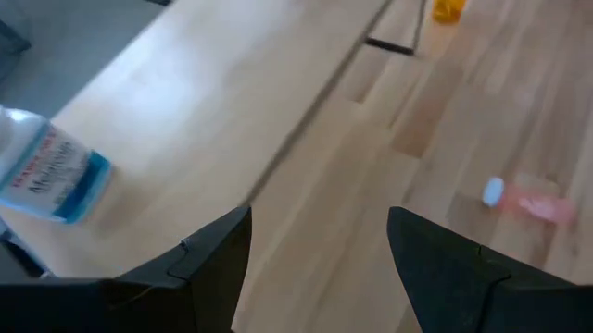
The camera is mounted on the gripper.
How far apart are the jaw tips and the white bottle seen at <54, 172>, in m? 0.158 m
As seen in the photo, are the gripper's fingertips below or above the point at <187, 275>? above
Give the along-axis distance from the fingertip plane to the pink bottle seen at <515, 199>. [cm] 16.9 cm
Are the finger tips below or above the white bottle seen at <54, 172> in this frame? below
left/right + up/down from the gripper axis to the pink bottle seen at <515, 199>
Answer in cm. 20.3 cm right, 7.3 cm down
